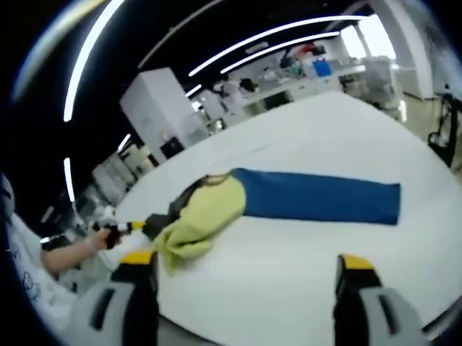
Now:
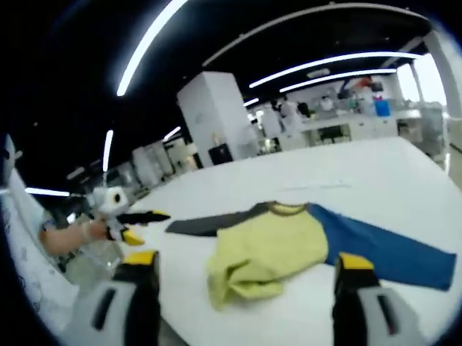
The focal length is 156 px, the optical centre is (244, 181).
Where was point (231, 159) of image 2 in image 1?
[182, 149]
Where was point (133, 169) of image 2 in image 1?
[98, 190]
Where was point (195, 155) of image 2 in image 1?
[150, 156]
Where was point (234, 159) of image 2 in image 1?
[185, 148]
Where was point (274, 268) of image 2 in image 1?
[200, 227]
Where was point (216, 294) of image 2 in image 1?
[167, 262]
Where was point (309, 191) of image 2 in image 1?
[238, 158]
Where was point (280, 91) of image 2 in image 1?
[221, 72]
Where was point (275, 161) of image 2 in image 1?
[216, 140]
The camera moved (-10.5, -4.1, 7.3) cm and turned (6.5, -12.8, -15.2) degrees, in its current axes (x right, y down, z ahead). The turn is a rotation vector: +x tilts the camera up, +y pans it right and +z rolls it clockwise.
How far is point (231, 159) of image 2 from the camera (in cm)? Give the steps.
Same point in image 1: (182, 149)
Lens distortion: too large to triangulate
Depth ≈ 302.2 cm
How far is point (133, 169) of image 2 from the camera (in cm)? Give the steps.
Same point in image 1: (98, 190)
Lens distortion: too large to triangulate
Depth ≈ 513.4 cm
